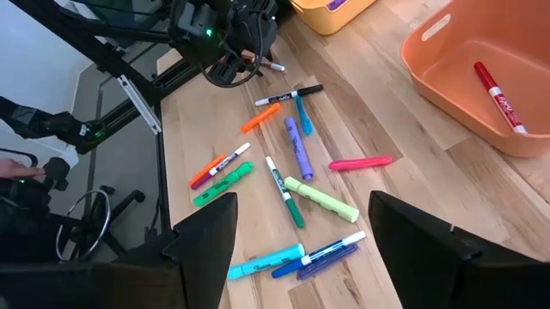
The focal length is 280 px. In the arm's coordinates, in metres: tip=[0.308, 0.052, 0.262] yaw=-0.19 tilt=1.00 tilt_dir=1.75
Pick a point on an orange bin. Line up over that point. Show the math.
Orange bin: pixel (493, 33)
Where the gripper would land: (407, 279)
Offset right in the picture ~ 0.178 m
Offset up in the picture ~ 0.293 m
Picture right, in the arm's axes = (cos(yaw), sin(yaw)) = (cos(-0.19), sin(-0.19)) = (0.982, -0.189)
Picture up, in the arm's axes = (-sin(yaw), cos(yaw)) = (0.189, 0.982)
Move = offset right * picture right + offset up * picture up = 0.178 * (0.982, -0.189) + 0.293 * (0.189, 0.982) = (0.230, 0.254) m
Goal = tip + move = (0.308, 0.052) + (0.230, 0.254) = (0.538, 0.306) m
Distance to move = sqrt(0.230**2 + 0.254**2) = 0.343 m
Lined up before moving (within 0.02 m)? 0.343 >= 0.02, so no
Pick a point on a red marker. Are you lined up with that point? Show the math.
Red marker: pixel (491, 86)
Where the gripper would land: (407, 279)
Offset right in the picture ~ 0.152 m
Offset up in the picture ~ 0.218 m
Picture right, in the arm's axes = (cos(yaw), sin(yaw)) = (cos(-0.19), sin(-0.19)) = (0.982, -0.189)
Picture up, in the arm's axes = (-sin(yaw), cos(yaw)) = (0.189, 0.982)
Move = offset right * picture right + offset up * picture up = 0.152 * (0.982, -0.189) + 0.218 * (0.189, 0.982) = (0.190, 0.185) m
Goal = tip + move = (0.308, 0.052) + (0.190, 0.185) = (0.498, 0.237) m
Distance to move = sqrt(0.190**2 + 0.185**2) = 0.265 m
Lined up (within 0.02 m)? 0.265 >= 0.02, so no
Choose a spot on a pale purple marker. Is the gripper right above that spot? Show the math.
Pale purple marker: pixel (301, 154)
Where the gripper would land: (407, 279)
Offset right in the picture ~ -0.111 m
Offset up in the picture ~ 0.182 m
Picture right, in the arm's axes = (cos(yaw), sin(yaw)) = (cos(-0.19), sin(-0.19)) = (0.982, -0.189)
Picture up, in the arm's axes = (-sin(yaw), cos(yaw)) = (0.189, 0.982)
Move = offset right * picture right + offset up * picture up = -0.111 * (0.982, -0.189) + 0.182 * (0.189, 0.982) = (-0.075, 0.200) m
Goal = tip + move = (0.308, 0.052) + (-0.075, 0.200) = (0.233, 0.252) m
Distance to move = sqrt((-0.075)**2 + 0.200**2) = 0.214 m
Lined up (within 0.02 m)? 0.214 >= 0.02, so no
